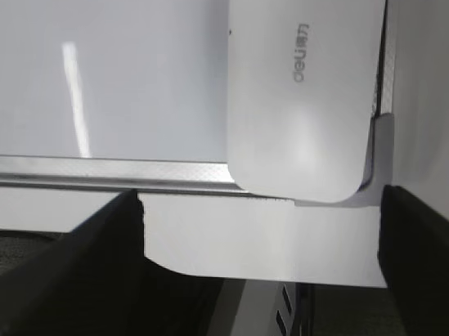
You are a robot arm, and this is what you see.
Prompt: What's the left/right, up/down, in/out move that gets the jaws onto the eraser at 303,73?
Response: Approximately 20 mm right, 25 mm up and 66 mm forward.

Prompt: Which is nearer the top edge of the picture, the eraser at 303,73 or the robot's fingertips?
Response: The eraser at 303,73 is closer to the top edge than the robot's fingertips.

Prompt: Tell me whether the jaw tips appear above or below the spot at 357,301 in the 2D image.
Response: In the 2D image, the jaw tips are above the spot at 357,301.

